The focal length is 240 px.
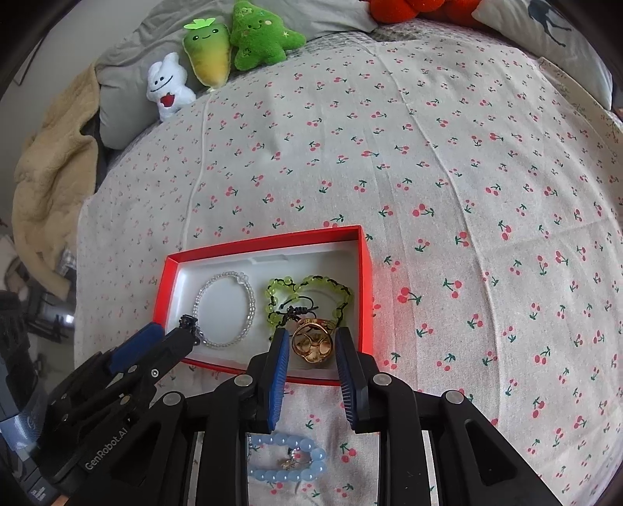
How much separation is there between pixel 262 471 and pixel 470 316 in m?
0.206

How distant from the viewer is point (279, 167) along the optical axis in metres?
0.235

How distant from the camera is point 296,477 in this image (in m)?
0.138

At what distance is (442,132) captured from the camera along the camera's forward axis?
201mm

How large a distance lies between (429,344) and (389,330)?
31mm

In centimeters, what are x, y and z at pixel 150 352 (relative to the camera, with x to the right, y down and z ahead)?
(-9.3, 4.5, 11.0)

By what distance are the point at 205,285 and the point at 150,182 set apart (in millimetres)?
297

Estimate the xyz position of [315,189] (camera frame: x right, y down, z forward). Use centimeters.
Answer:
(0.2, -7.9, 21.4)

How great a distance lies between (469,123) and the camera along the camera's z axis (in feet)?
0.630

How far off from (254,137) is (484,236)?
0.934 ft

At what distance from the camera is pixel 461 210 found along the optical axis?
0.168m

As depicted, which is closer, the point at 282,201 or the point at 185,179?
the point at 282,201

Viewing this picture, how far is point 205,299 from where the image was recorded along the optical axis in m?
0.185

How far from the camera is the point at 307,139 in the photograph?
0.813 ft

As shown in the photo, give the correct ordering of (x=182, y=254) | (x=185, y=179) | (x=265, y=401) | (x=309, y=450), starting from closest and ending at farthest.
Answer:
1. (x=265, y=401)
2. (x=309, y=450)
3. (x=182, y=254)
4. (x=185, y=179)

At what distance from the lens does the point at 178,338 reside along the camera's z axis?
0.127 m

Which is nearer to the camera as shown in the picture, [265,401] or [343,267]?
[265,401]
